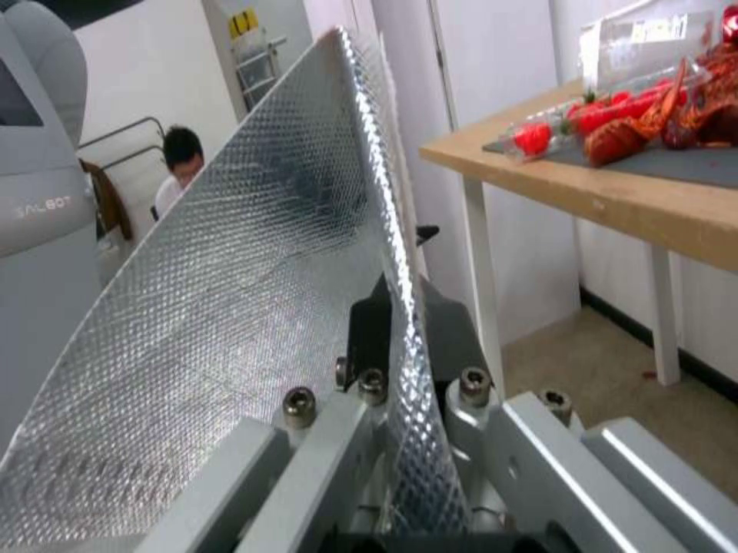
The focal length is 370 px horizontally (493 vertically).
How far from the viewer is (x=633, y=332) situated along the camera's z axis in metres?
1.277

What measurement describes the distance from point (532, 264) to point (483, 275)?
0.601 m

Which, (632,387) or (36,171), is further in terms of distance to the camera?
(632,387)

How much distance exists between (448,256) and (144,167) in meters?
2.613

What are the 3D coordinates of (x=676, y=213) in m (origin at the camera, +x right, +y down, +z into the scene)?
(0.190, -0.030, 0.227)

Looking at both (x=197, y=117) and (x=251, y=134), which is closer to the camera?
(x=251, y=134)

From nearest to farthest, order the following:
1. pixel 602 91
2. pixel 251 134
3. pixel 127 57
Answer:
pixel 251 134 < pixel 602 91 < pixel 127 57

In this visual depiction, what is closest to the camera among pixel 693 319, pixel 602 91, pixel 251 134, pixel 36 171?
pixel 251 134

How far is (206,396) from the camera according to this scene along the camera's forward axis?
0.548ft

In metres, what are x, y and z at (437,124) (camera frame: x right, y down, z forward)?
(0.236, -0.407, 1.313)

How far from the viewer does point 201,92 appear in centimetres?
289.1

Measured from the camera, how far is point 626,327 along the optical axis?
130.9 cm

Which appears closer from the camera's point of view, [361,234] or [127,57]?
[361,234]

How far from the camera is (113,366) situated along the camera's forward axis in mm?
151

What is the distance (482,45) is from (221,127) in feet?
7.786

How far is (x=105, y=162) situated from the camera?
287.5 cm

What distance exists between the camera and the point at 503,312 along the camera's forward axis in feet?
4.880

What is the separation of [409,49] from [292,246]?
127.0 cm

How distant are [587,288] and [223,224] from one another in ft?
5.337

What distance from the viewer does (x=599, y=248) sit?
4.461 ft

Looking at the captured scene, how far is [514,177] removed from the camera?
449mm

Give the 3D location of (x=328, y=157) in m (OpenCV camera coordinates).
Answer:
(-0.018, -0.040, 0.165)

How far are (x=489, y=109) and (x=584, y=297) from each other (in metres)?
0.721
